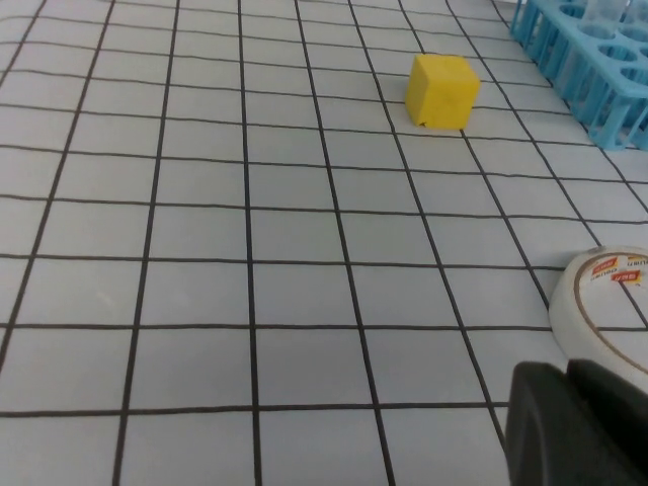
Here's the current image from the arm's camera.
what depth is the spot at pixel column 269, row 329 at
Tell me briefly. Estimated at 0.286 m.
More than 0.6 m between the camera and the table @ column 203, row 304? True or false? false
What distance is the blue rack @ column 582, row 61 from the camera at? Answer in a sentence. The camera is 0.467 m from the blue rack @ column 582, row 61.
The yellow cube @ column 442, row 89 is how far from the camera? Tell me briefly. Looks like 0.421 m.
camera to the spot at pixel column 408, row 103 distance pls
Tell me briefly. Looks like 0.456 m.
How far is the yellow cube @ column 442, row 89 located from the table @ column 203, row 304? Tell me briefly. About 0.233 m.
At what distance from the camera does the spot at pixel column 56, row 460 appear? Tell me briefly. Looks like 0.227 m.
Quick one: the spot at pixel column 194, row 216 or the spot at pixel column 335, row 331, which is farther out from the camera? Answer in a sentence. That would be the spot at pixel column 194, row 216.
